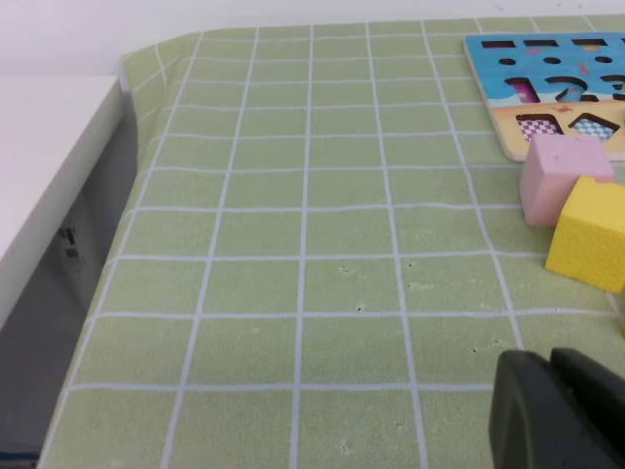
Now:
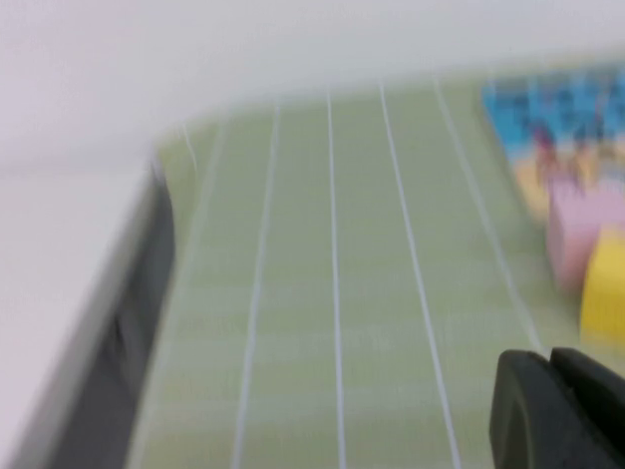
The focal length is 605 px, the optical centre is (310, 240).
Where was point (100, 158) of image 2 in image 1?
[64, 63]
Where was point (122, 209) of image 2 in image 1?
[83, 116]
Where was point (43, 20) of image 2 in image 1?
out of view
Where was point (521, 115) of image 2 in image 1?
[506, 71]
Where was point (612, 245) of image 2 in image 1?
[589, 191]
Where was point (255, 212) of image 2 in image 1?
[227, 130]
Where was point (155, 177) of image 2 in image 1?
[120, 89]
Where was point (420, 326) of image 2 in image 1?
[387, 255]
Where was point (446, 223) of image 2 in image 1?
[422, 162]
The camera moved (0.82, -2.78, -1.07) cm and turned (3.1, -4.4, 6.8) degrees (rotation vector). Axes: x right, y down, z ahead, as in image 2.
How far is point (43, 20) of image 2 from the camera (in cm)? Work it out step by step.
Match in image 1: out of view, so can't triangulate
Depth by eye: about 57.0 cm
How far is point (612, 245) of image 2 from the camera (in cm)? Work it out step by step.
Match in image 1: (589, 191)
Lens distortion: small
Corrected for the turn = (589, 191) rotated by (-3.1, 4.4, -6.8) degrees = (640, 186)
Disparity in y = 186 - 245 = -59 px
Pixels from centre = 186 - 240 = -54 px
Depth = (focal length * move down - pixels from centre * move ahead) / disparity = (605 * (-2.78) - (-54) * (-1.07)) / (-59) = (-1681.9 - 57.78) / (-59) = -1739.68 / (-59) = 29.5 cm
